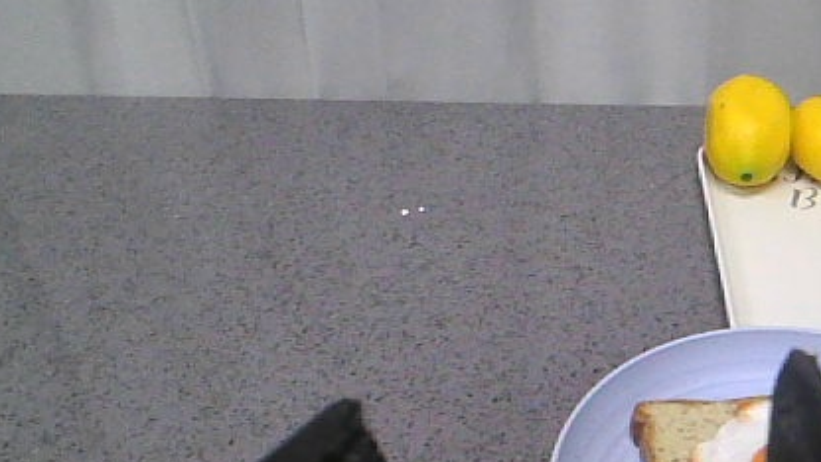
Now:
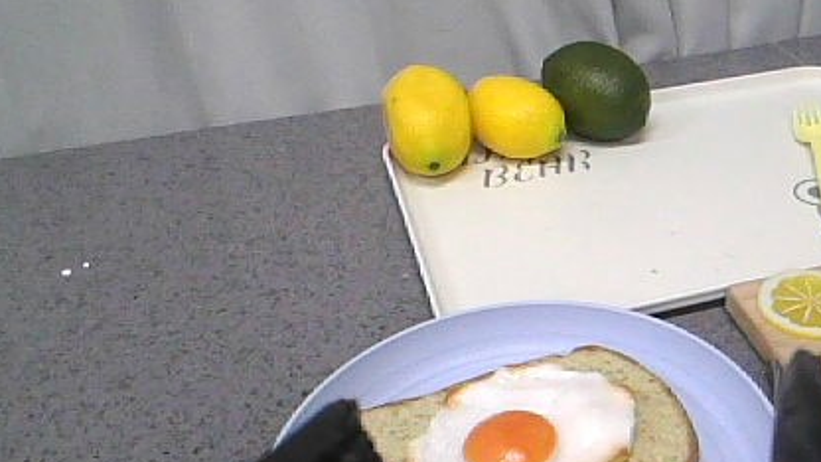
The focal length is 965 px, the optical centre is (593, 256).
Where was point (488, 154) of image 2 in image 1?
[799, 175]
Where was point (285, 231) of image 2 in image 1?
[595, 213]
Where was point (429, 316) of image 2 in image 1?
[723, 324]
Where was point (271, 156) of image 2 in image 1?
[591, 140]
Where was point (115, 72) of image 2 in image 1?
[472, 39]
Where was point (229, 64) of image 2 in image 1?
[571, 47]
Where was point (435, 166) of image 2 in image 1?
[747, 177]
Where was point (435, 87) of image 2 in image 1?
[763, 99]
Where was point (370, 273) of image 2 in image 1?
[669, 269]
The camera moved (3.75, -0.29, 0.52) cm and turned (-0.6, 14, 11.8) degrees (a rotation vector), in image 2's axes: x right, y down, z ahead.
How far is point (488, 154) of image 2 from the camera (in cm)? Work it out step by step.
Same point in image 1: (799, 175)
Lens distortion: small
With the camera's turn undone = (799, 175) rotated by (0.6, -14, -11.8) degrees = (540, 151)
Shift in x = 540 − 488 = 52 px
Pixels from centre = 540 − 593 = -53 px
Depth = (focal length × move right − pixels from centre × move ahead) / shift = (965 × 3.75 − (-53) × 0.52) / 52 = (3618.75 − (-27.56)) / 52 = 3646.31 / 52 = 70.1 cm
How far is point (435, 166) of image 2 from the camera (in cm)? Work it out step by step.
Same point in image 1: (747, 177)
Lens distortion: small
With the camera's turn undone = (747, 177) rotated by (0.6, -14, -11.8) degrees = (491, 162)
Shift in x = 491 − 435 = 56 px
Pixels from centre = 491 − 593 = -102 px
Depth = (focal length × move right − pixels from centre × move ahead) / shift = (965 × 3.75 − (-102) × 0.52) / 56 = (3618.75 − (-53.04)) / 56 = 3671.79 / 56 = 65.6 cm
